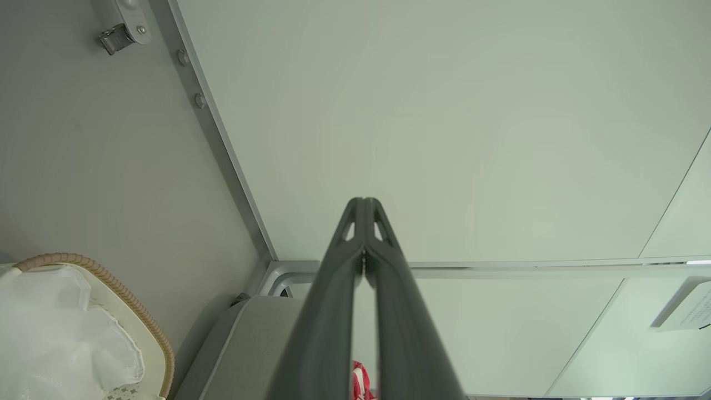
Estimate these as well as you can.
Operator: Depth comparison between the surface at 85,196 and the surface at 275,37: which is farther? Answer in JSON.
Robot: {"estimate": "surface at 275,37"}
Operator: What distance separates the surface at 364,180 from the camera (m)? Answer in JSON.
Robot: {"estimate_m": 0.699}
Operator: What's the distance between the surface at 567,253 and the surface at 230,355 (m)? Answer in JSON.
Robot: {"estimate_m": 0.903}
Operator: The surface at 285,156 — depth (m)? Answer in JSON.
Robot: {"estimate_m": 0.679}
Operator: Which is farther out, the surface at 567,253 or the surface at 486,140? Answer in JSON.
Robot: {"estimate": "surface at 567,253"}
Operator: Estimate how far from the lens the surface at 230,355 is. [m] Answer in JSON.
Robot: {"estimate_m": 0.548}
